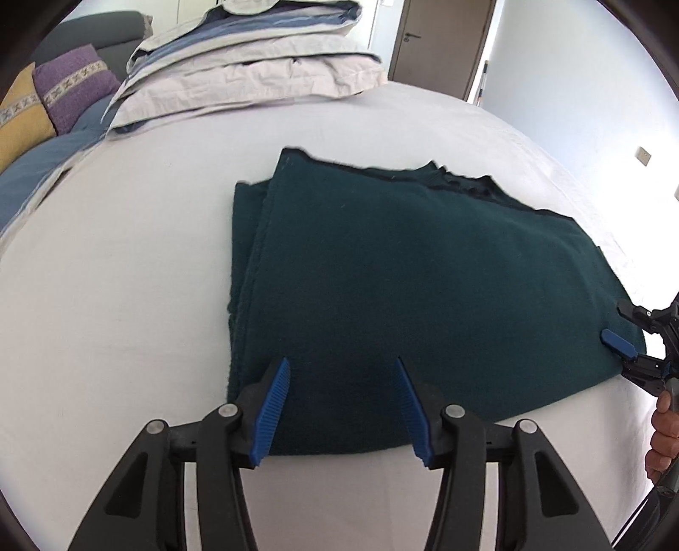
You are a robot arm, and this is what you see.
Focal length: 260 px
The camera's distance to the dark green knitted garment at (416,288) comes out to 0.170 meters.
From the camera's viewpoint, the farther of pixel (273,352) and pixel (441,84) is pixel (441,84).
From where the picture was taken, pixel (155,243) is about 0.183 meters away.
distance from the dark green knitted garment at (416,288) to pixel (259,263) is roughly 0.107 meters
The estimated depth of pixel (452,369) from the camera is 0.141 meters.
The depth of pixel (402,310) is 0.160 meters.
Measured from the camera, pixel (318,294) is 0.160 meters away.
